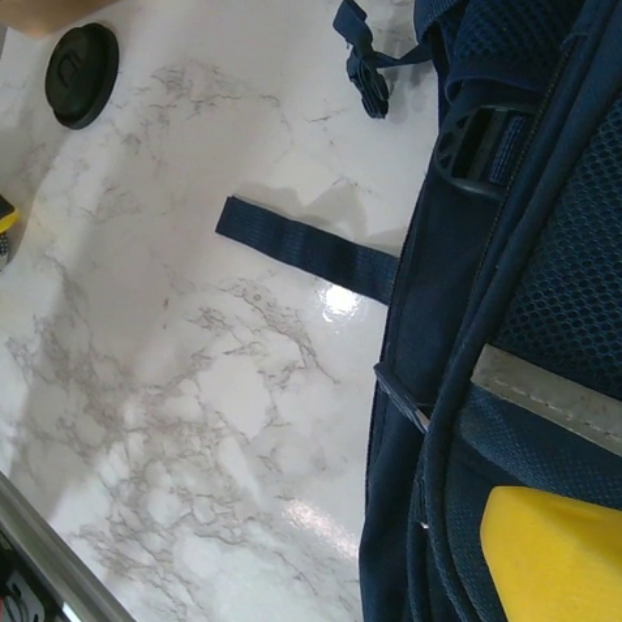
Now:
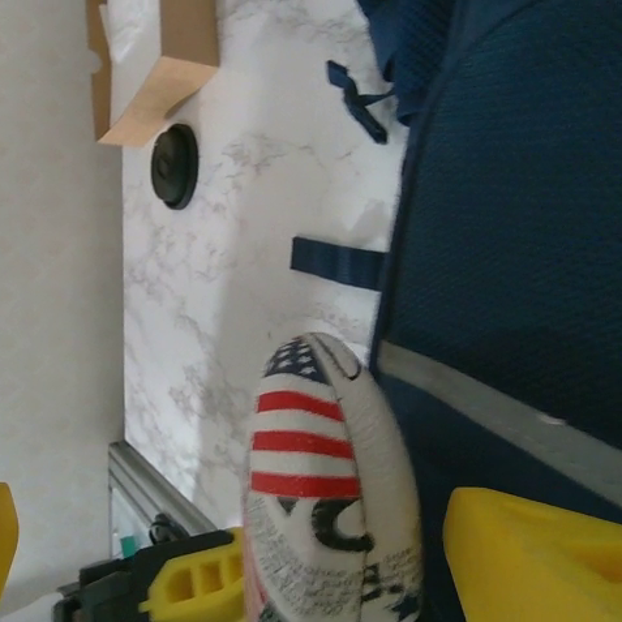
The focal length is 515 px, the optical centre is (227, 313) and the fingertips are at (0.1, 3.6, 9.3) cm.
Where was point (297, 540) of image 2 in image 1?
out of view
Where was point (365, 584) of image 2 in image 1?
out of view
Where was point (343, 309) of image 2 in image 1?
[274, 293]
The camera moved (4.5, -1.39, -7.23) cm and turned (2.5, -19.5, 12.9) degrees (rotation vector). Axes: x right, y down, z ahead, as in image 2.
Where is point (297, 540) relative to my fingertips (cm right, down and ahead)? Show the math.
Match in image 1: out of view, so can't triangulate
Depth by eye ≈ 8.8 cm
Right of the camera = (x − centre x) × depth / focal length = (297 − 227) × 8.8 / 515 = 1.2 cm
Down from the camera = (y − centre y) × depth / focal length = (540 − 313) × 8.8 / 515 = 3.9 cm
From the fingertips = (right, down, depth) − fingertips = (1.2, 3.9, 8.8) − (0.1, 3.6, 9.3) = (1.1, 0.3, -0.5) cm
Between the fingers? yes
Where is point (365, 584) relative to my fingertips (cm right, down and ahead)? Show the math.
Match in image 1: out of view, so can't triangulate
Depth by eye ≈ 8.8 cm
Right of the camera = (x − centre x) × depth / focal length = (365 − 227) × 8.8 / 515 = 2.4 cm
Down from the camera = (y − centre y) × depth / focal length = (584 − 313) × 8.8 / 515 = 4.6 cm
From the fingertips = (right, down, depth) − fingertips = (2.4, 4.6, 8.8) − (0.1, 3.6, 9.3) = (2.3, 1.0, -0.5) cm
Between the fingers? maybe
